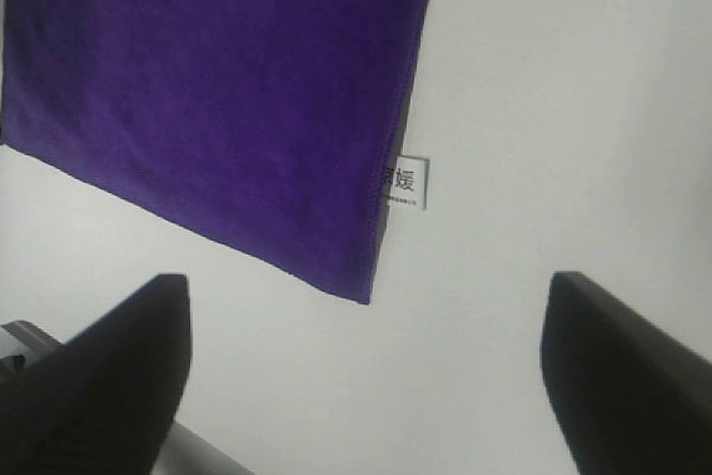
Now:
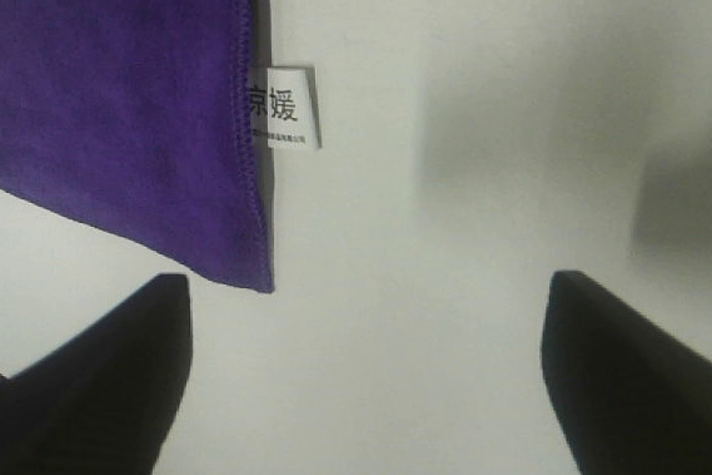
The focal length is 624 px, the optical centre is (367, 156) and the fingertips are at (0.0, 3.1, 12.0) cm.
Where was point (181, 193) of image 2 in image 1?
[314, 229]
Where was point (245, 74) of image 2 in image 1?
[386, 158]
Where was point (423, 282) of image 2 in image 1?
[478, 302]
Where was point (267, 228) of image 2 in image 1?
[374, 259]
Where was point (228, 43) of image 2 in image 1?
[377, 138]
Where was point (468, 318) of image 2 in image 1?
[505, 329]
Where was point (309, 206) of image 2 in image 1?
[409, 246]
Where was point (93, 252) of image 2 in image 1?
[225, 265]
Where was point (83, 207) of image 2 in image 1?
[226, 232]
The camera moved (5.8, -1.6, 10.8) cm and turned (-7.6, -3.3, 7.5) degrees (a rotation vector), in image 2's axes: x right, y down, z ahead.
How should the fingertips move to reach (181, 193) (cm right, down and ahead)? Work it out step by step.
Same point in image 1: (314, 229)
Lens distortion: small
Without the rotation = (314, 229) rotated by (7.6, 3.3, -7.5) degrees = (355, 150)
Disparity in x = 355 − 181 = 174 px
Pixels from centre = 355 − 367 = -12 px
Depth = (focal length × move right − pixels from centre × move ahead) / disparity = (624 × 5.8 − (-12) × 10.8) / 174 = (3619.2 − (-129.6)) / 174 = 3748.8 / 174 = 21.5 cm
Right of the camera = (x − centre x) × depth / focal length = (181 − 367) × 21.5 / 624 = -6.4 cm
Down from the camera = (y − centre y) × depth / focal length = (193 − 156) × 21.5 / 624 = 1.3 cm
Offset = (right, down, depth) − fingertips = (-6.4, 1.3, 21.5) − (0.0, 3.1, 12.0) = (-6.4, -1.8, 9.5) cm
Would closing now pinch that exact spot? no
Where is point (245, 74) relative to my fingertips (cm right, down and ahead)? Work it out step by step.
Same point in image 1: (386, 158)
Lens distortion: small
Without the rotation = (386, 158) rotated by (7.6, 3.3, -7.5) degrees = (417, 70)
Disparity in x = 417 − 245 = 172 px
Pixels from centre = 417 − 367 = 50 px
Depth = (focal length × move right − pixels from centre × move ahead) / disparity = (624 × 5.8 − 50 × 10.8) / 172 = (3619.2 − 540) / 172 = 3079.2 / 172 = 17.9 cm
Right of the camera = (x − centre x) × depth / focal length = (245 − 367) × 17.9 / 624 = -3.5 cm
Down from the camera = (y − centre y) × depth / focal length = (74 − 156) × 17.9 / 624 = -2.4 cm
Offset = (right, down, depth) − fingertips = (-3.5, -2.4, 17.9) − (0.0, 3.1, 12.0) = (-3.5, -5.5, 5.9) cm
Would closing now pinch that exact spot? no
